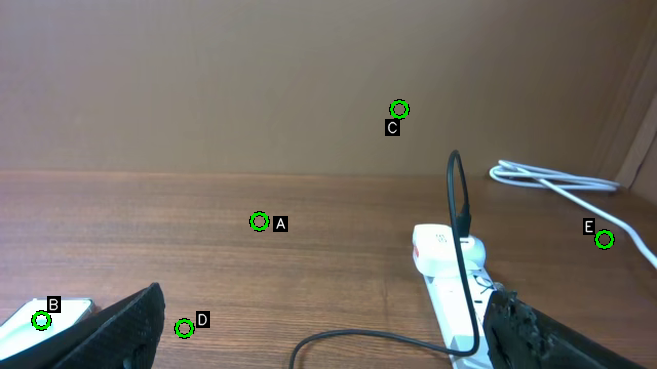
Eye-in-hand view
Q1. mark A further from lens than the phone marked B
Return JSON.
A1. {"answer": true}

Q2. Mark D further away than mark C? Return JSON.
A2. {"answer": false}

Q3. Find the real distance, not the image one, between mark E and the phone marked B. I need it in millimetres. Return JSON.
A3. {"answer_mm": 670}

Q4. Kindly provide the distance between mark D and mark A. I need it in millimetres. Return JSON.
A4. {"answer_mm": 194}

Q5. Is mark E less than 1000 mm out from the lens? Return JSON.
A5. {"answer": true}

